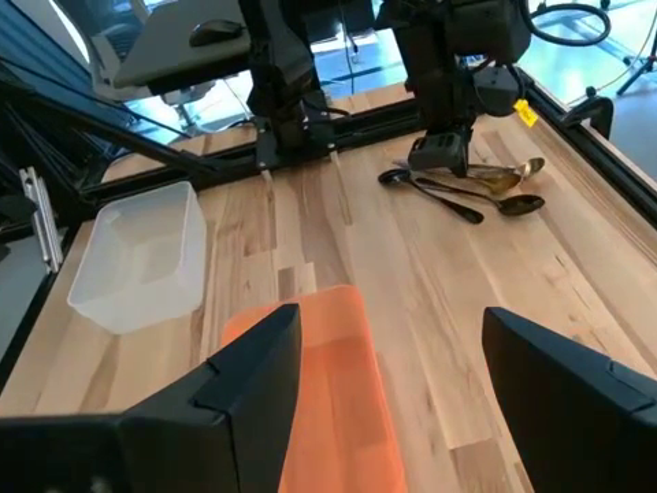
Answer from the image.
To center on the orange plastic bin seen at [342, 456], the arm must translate left.
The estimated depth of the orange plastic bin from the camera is 36 cm.
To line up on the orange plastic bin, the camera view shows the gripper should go down.
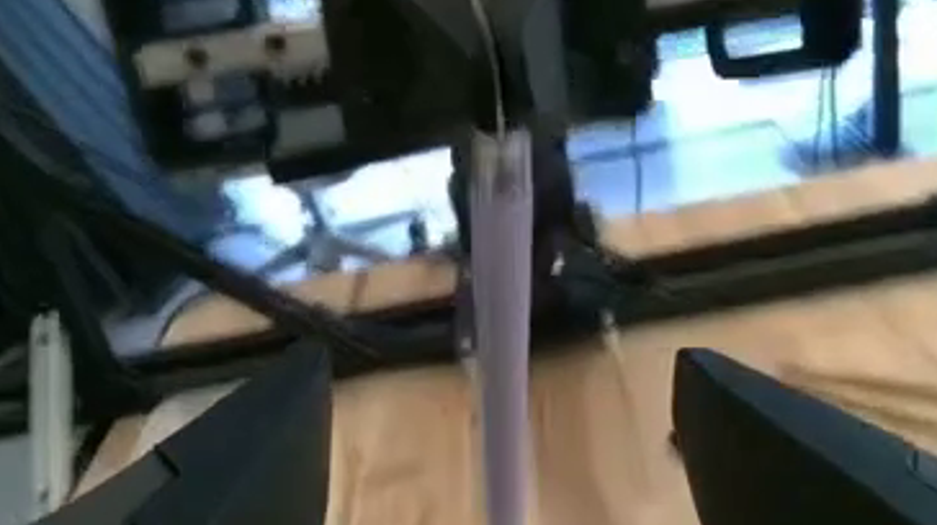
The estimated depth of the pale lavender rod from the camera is 14 cm.
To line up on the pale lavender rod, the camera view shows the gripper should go up.
